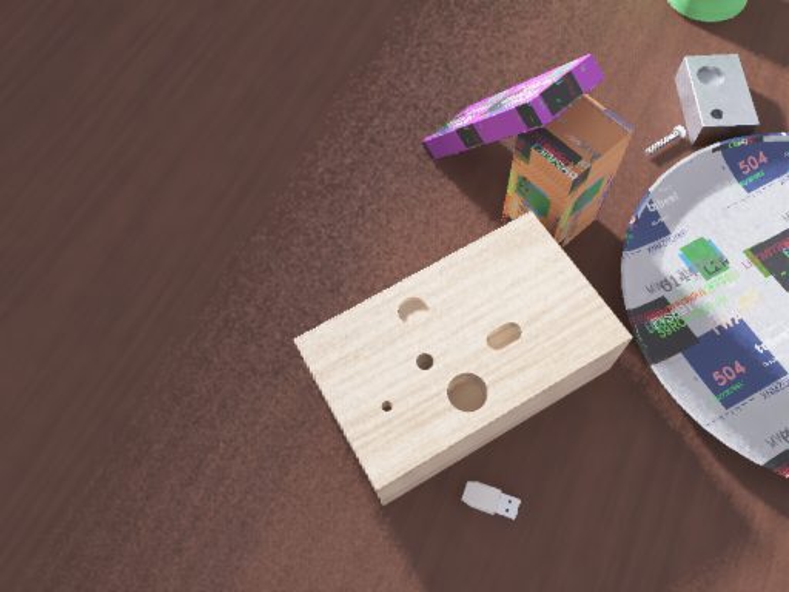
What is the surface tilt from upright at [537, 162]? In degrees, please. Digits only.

1

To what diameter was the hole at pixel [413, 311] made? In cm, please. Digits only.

2

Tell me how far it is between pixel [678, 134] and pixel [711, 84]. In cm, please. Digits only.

5

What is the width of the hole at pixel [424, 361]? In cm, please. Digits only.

1

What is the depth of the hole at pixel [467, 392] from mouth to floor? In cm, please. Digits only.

2

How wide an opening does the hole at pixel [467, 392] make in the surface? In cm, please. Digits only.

2

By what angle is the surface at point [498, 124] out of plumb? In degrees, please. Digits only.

0

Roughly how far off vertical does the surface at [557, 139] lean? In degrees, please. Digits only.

90

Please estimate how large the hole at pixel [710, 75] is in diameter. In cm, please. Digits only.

2

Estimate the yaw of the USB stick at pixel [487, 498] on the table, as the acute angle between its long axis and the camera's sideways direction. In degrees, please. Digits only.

21

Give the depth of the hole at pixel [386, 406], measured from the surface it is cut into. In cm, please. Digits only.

1

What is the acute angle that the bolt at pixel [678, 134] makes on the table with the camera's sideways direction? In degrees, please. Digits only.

32

